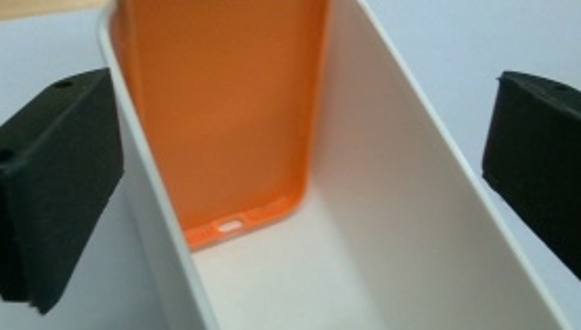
### What distance is the bin wall at pixel x=416, y=125 from the camera at? (in centimetres) Answer in a sentence.
The depth at the bin wall at pixel x=416, y=125 is 16.0 cm.

### How far does the camera sit from the case at pixel x=229, y=72? (in centimetres) Answer in a sentence.
Seen from the camera, the case at pixel x=229, y=72 lies at a depth of 16.6 cm.

### How far back from the lens is the spot at pixel x=133, y=228? (in centimetres) Answer in a sentence.
The picture puts the spot at pixel x=133, y=228 at a depth of 20.0 cm.

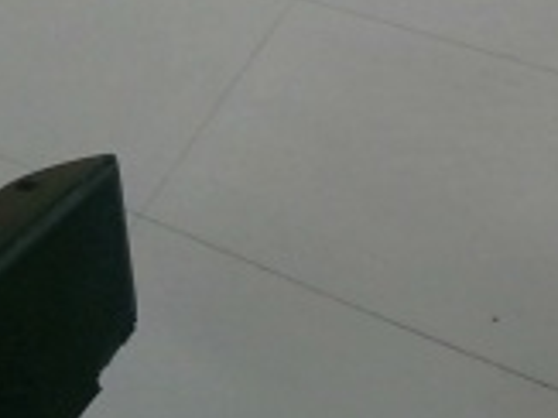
### What distance is the spot at pixel x=279, y=344 from the camera at? (in centimetres) Tell me briefly.
The depth at the spot at pixel x=279, y=344 is 20.0 cm.

### How far does the camera sit from the spot at pixel x=498, y=409? (in centimetres) Answer in a sentence.
Seen from the camera, the spot at pixel x=498, y=409 lies at a depth of 17.8 cm.

### How far back from the lens is the spot at pixel x=90, y=244? (in centimetres) Answer in a sentence.
The picture puts the spot at pixel x=90, y=244 at a depth of 8.8 cm.

